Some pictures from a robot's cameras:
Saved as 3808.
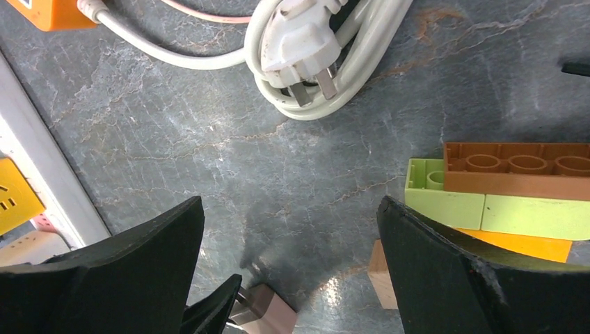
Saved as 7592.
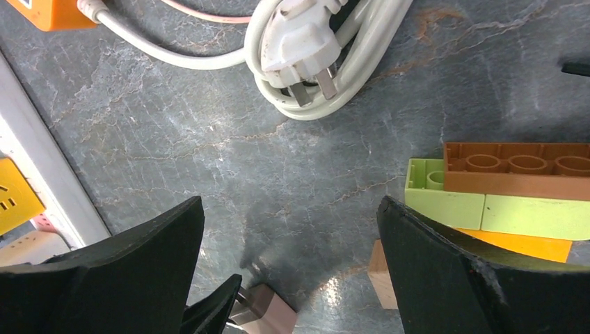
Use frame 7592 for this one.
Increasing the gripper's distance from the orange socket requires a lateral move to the right.
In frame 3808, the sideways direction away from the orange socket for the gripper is right.
